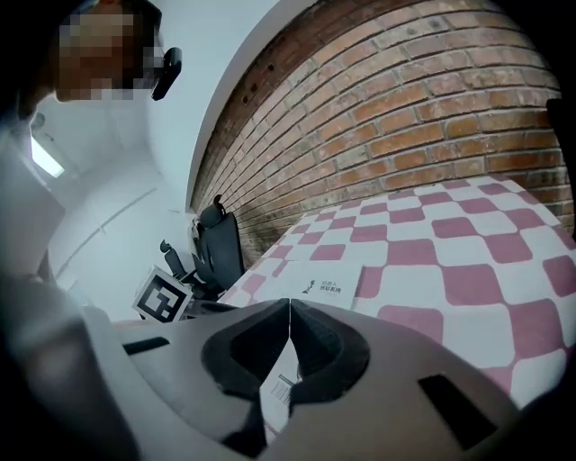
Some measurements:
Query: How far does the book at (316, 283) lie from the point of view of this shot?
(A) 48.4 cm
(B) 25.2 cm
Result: B
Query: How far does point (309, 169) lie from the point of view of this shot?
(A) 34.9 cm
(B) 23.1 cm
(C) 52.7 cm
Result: C
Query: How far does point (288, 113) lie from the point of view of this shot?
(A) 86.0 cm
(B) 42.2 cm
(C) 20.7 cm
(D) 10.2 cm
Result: B
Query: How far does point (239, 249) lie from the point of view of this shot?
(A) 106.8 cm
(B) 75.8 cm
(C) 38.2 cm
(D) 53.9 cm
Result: B
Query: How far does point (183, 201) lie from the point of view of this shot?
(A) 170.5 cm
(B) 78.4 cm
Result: A
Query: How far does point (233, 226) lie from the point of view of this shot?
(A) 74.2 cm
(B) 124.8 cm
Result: A
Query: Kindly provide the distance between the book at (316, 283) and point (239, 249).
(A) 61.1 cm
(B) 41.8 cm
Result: A
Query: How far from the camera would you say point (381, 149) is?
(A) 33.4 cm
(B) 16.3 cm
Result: A
